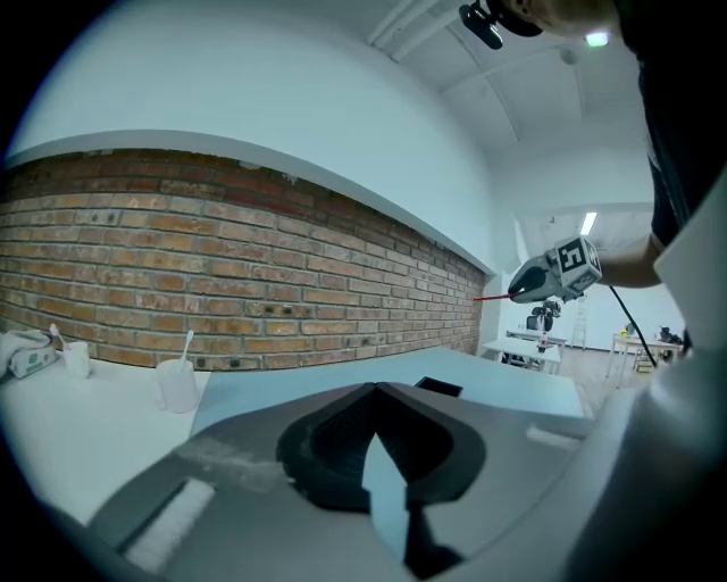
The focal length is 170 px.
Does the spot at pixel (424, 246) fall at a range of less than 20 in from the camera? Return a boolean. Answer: false
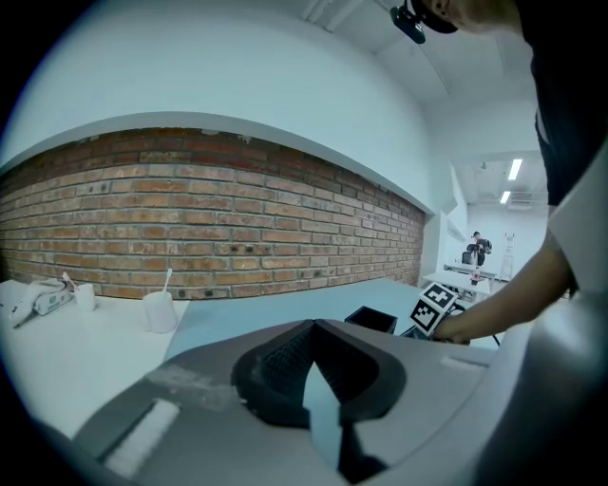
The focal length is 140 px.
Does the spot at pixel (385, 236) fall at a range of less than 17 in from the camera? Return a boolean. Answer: false
